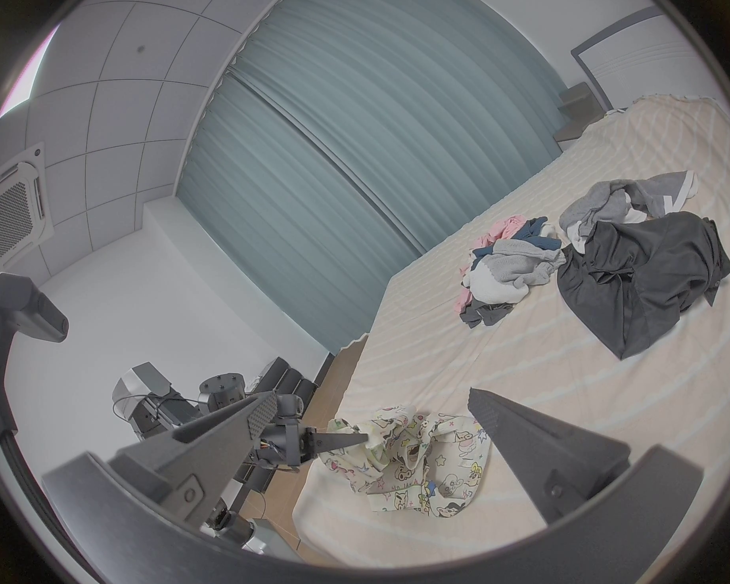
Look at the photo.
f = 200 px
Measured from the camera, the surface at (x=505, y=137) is one hundred one centimetres away.
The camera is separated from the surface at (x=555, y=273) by forty centimetres.
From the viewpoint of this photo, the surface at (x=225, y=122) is one hundred thirty-three centimetres away.
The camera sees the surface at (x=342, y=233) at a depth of one hundred sixty-eight centimetres.
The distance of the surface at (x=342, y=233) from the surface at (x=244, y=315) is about one hundred thirty-three centimetres.
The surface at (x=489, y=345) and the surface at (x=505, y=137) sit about one hundred forty-six centimetres from each other.
